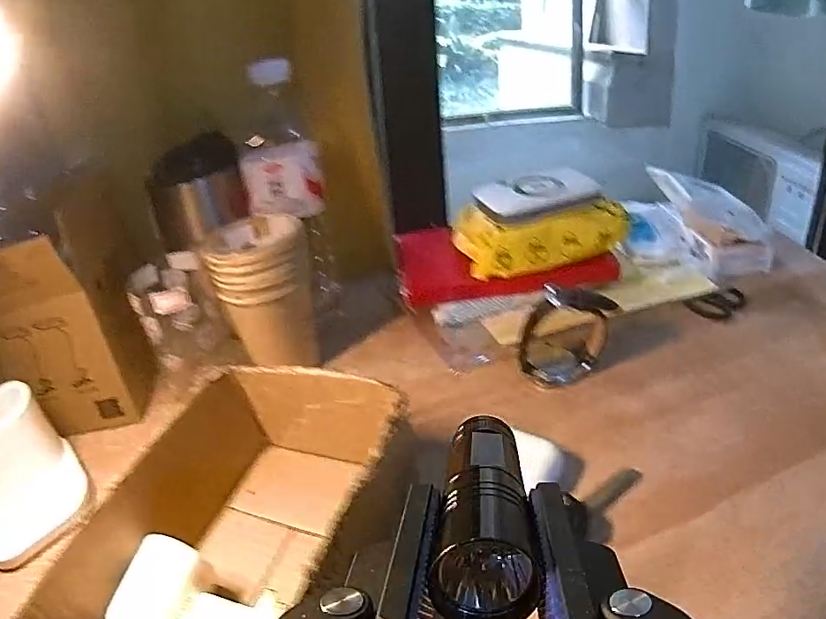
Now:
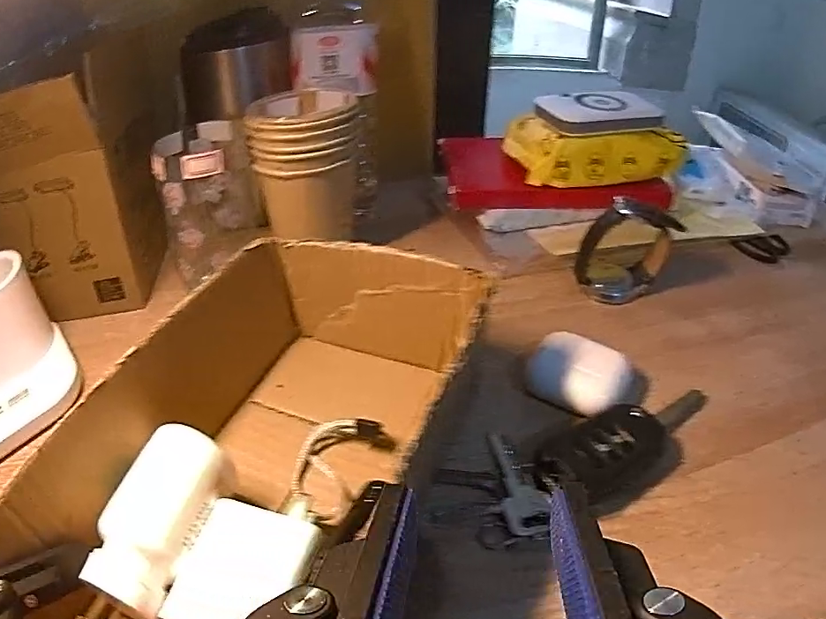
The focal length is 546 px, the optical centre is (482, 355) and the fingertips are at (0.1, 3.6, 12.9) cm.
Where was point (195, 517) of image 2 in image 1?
[181, 609]
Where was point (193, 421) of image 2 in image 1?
[175, 531]
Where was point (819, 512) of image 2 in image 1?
[749, 578]
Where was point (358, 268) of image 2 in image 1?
[302, 388]
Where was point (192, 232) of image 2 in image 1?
[172, 357]
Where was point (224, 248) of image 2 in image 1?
[204, 365]
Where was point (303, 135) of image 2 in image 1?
[255, 267]
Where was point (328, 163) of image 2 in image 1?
[281, 290]
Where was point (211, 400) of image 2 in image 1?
[196, 507]
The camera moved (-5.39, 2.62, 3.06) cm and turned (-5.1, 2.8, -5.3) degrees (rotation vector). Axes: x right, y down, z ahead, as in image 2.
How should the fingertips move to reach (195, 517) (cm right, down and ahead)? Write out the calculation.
Match in image 1: (181, 609)
Lens distortion: too large to triangulate
Depth ~ 18.1 cm
Right of the camera ~ -10.9 cm
Down from the camera ~ 6.2 cm
Offset = (right, down, depth) - fingertips = (-10.9, 6.2, 18.1) - (0.1, 3.6, 12.9) = (-11.0, 2.6, 5.2) cm
Between the fingers? no
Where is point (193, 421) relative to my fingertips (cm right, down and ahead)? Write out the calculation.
Match in image 1: (175, 531)
Lens distortion: too large to triangulate
Depth ~ 23.2 cm
Right of the camera ~ -13.7 cm
Down from the camera ~ 3.1 cm
Offset = (right, down, depth) - fingertips = (-13.7, 3.1, 23.2) - (0.1, 3.6, 12.9) = (-13.8, -0.5, 10.3) cm
Between the fingers? no
